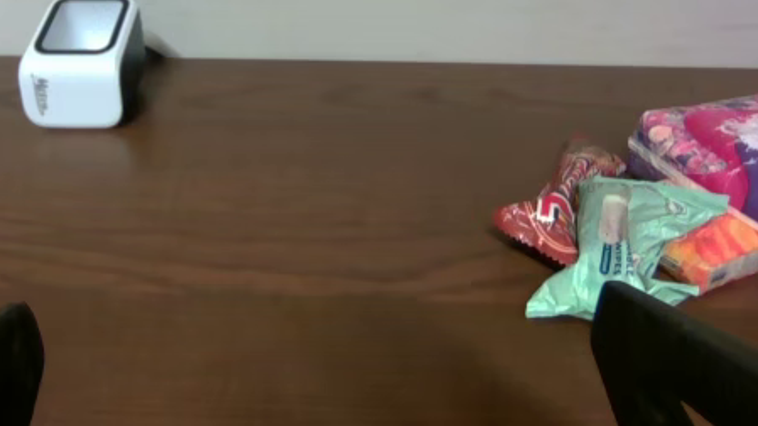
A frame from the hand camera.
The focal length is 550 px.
The red packet at <536, 220> is positioned to the gripper's right.
The Euclidean distance from the gripper fingertips to the teal packet at <637, 213> is 29.9 centimetres.
